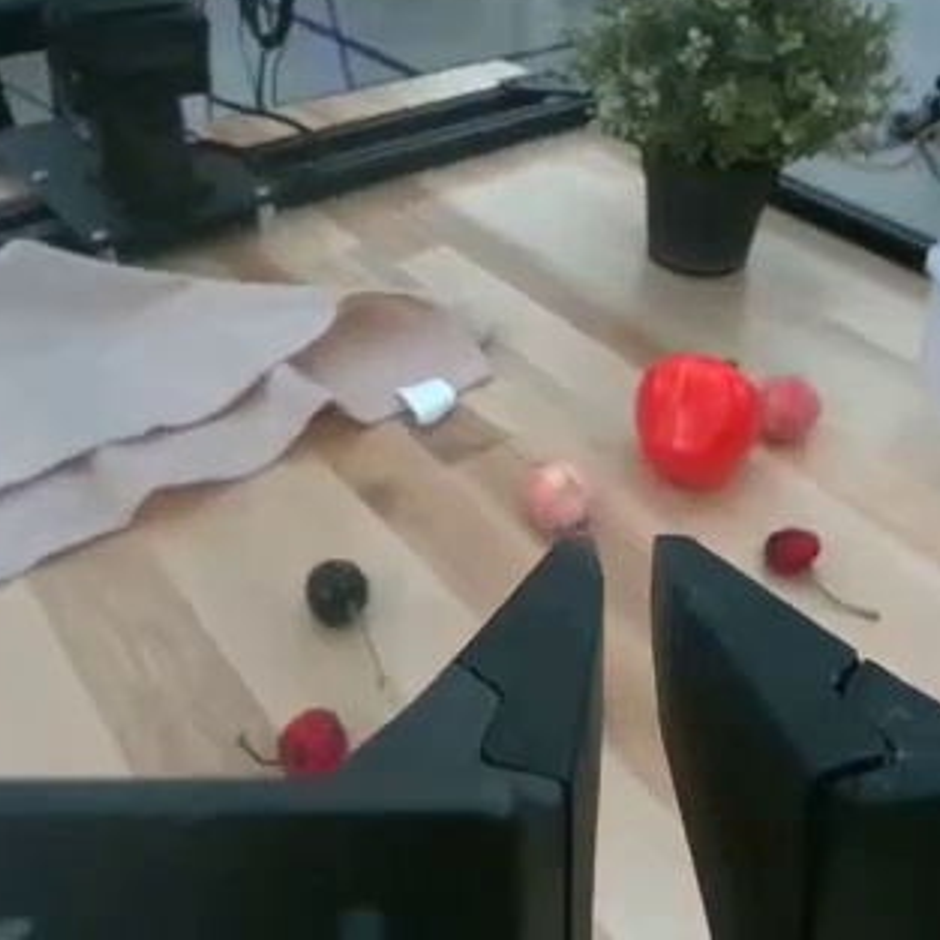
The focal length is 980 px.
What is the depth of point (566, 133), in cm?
80.3
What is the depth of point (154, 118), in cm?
58.7
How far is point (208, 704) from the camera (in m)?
0.349
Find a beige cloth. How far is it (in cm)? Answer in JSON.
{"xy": [19, 430], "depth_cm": 45.4}
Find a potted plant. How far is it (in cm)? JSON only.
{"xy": [734, 25], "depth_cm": 48.3}
